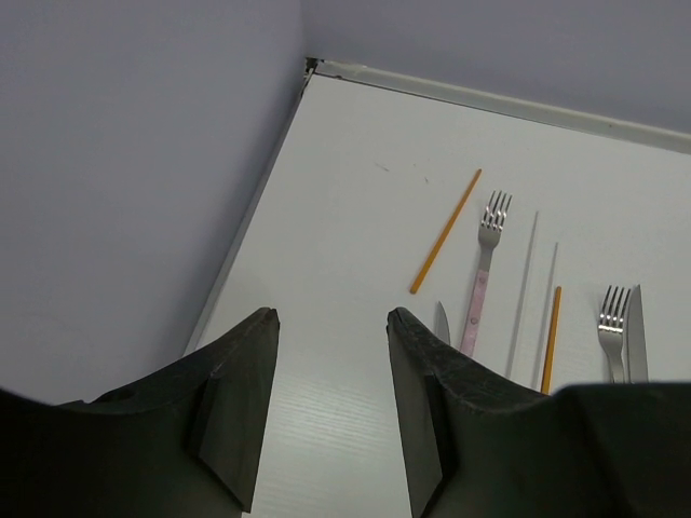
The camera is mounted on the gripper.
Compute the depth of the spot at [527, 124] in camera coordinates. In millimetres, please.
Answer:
551 mm
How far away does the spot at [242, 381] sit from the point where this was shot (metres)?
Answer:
0.102 m
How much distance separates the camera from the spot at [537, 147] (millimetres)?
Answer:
534 mm
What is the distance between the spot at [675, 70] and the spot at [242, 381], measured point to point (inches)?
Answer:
24.7 in
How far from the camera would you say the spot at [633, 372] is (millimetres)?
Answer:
409 mm
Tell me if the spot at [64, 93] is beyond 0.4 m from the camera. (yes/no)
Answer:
No
